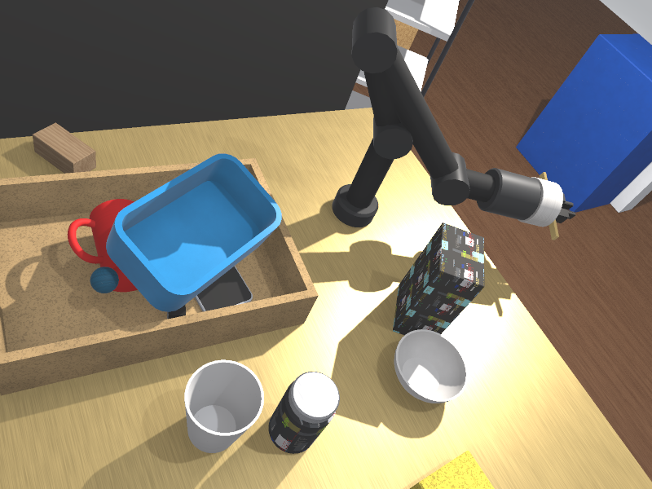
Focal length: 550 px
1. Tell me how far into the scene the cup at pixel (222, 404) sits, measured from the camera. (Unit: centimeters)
Approx. 67.9 centimetres.
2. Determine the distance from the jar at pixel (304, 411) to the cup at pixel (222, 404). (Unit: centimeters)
Approx. 13.6 centimetres.
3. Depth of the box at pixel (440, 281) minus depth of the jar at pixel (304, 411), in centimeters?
Approx. 13.6 centimetres.
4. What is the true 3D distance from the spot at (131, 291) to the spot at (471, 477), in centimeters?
Approx. 49.8 centimetres.
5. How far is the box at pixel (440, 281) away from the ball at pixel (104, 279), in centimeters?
Approx. 42.1 centimetres.
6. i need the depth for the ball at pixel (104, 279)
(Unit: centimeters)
Approx. 66.1 centimetres.
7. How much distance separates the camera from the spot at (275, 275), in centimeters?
Approx. 83.0 centimetres.
